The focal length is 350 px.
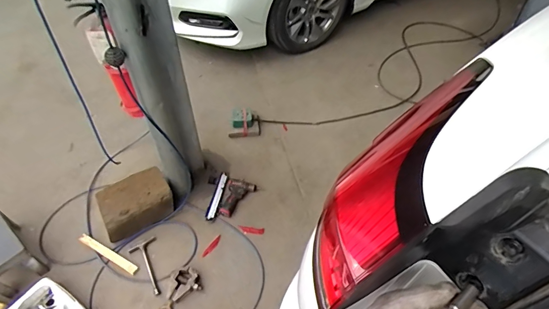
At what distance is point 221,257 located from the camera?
155.3 centimetres

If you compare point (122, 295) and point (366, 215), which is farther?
point (122, 295)

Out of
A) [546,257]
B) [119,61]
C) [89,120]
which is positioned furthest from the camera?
[89,120]

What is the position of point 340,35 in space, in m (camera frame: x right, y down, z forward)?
(0.475, -0.855, 2.539)

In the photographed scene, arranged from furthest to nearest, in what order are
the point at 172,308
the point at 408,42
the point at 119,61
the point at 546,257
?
1. the point at 408,42
2. the point at 172,308
3. the point at 119,61
4. the point at 546,257

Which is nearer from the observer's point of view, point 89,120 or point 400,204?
point 400,204

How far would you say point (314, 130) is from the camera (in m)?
1.955

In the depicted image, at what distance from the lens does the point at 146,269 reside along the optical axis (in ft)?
4.989

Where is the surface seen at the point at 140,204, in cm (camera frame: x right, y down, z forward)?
(-58.4, 21.5, 153.4)

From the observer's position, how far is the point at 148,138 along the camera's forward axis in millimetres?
2059

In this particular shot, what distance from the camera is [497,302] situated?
1.188ft

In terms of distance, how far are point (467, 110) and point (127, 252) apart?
1522mm

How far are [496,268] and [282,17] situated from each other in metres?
2.099

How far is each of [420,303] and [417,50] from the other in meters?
2.584

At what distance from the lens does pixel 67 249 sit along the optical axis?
1.559 meters

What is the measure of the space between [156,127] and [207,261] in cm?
61.9

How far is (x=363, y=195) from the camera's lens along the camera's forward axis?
39.0 cm

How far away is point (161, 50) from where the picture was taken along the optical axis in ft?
4.107

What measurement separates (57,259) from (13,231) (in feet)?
0.732

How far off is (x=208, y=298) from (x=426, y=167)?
133.4 centimetres

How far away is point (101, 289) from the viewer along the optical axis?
4.850 ft

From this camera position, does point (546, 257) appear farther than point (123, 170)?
No

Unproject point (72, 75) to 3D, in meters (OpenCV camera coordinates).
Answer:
(-1.090, -0.426, 1.902)
